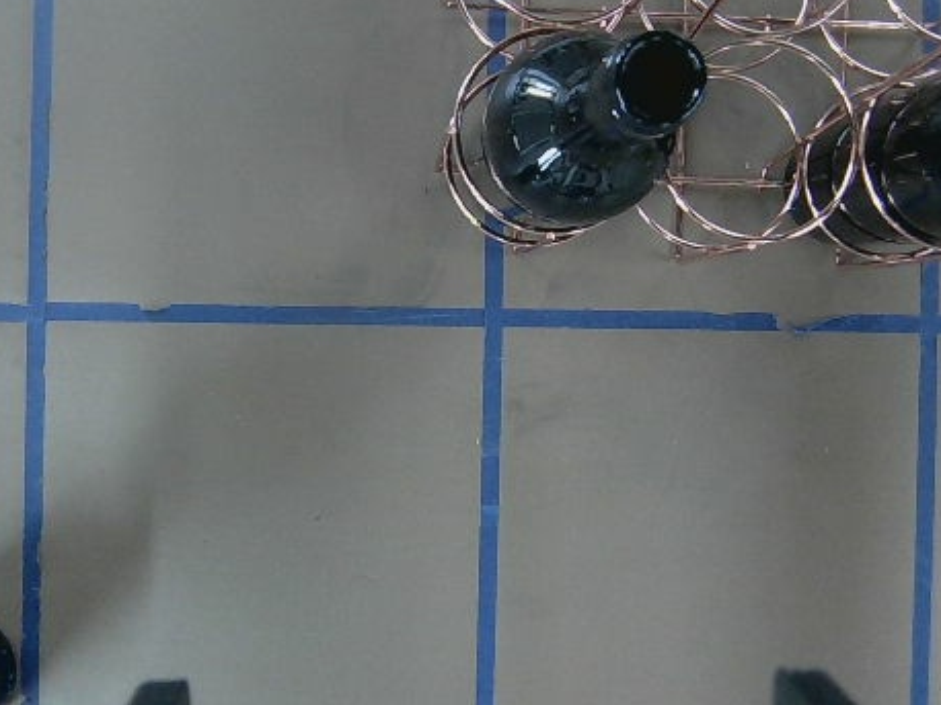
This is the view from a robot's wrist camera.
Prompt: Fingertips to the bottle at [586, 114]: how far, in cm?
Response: 19.7 centimeters

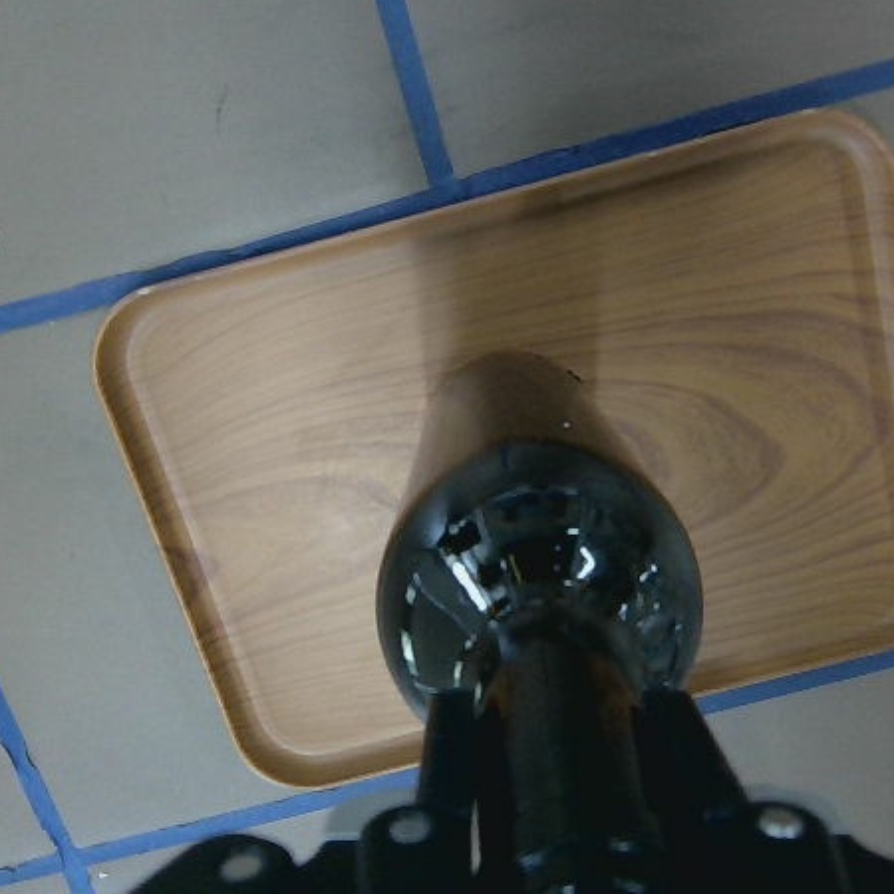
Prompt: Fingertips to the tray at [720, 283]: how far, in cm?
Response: 23.7 centimeters

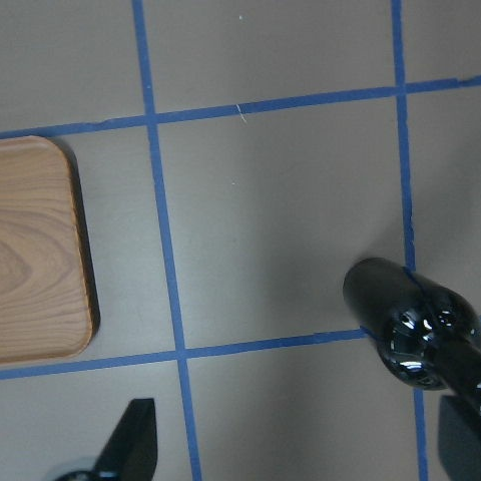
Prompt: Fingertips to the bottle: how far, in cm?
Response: 17.3 centimeters

